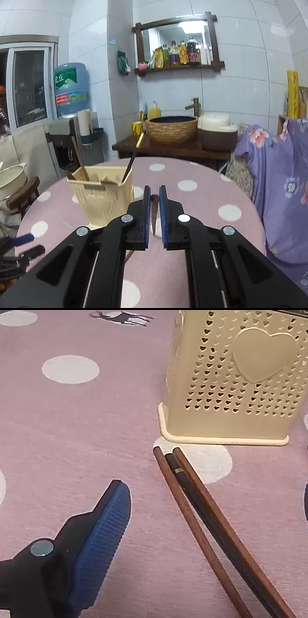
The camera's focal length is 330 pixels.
When the pink dotted table at 16,415 and the cream perforated utensil holder at 253,364 are compared by camera distance, the farther is the pink dotted table.
By my estimate, pixel 302,560 is 21.6 centimetres from the camera.
The actual distance between the pink dotted table at 16,415 and the cream perforated utensil holder at 253,364 is close to 22.4 centimetres.
Taking depth into account, pixel 231,545 and pixel 176,597 are 5.5 centimetres apart.
Relative to the camera, pixel 176,597 sits at a depth of 19.2 centimetres.
The z-distance from the camera to pixel 272,312 is 21.2 centimetres.
Of pixel 78,366 and pixel 231,545, the one farther from the camera is pixel 78,366.
By my estimate, pixel 228,338 is 22.8 centimetres from the camera.
